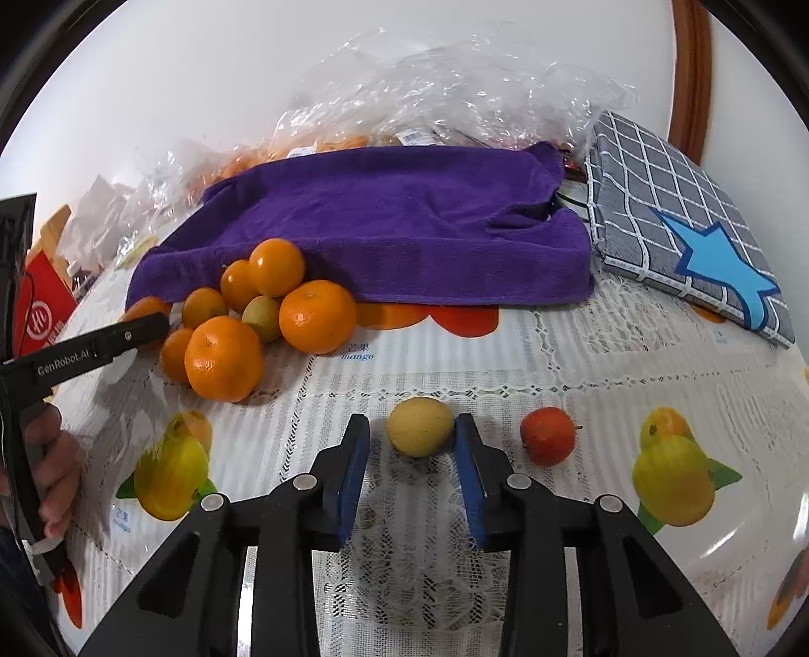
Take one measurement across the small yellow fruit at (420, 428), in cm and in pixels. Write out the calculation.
True size ≈ 2.4 cm
Edge pixels: (420, 396), (420, 458)
Size in pixels = 458 - 396 = 62 px
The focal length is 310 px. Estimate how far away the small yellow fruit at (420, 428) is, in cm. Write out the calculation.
Distance = focal length * true size / size in pixels = 310 * 2.4 / 62 = 12.0 cm
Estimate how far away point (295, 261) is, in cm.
14.9
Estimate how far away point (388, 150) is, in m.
0.292
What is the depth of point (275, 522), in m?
0.056
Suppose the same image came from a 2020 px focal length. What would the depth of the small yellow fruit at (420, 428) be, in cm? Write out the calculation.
Distance = focal length * true size / size in pixels = 2020 * 2.4 / 62 = 78.2 cm
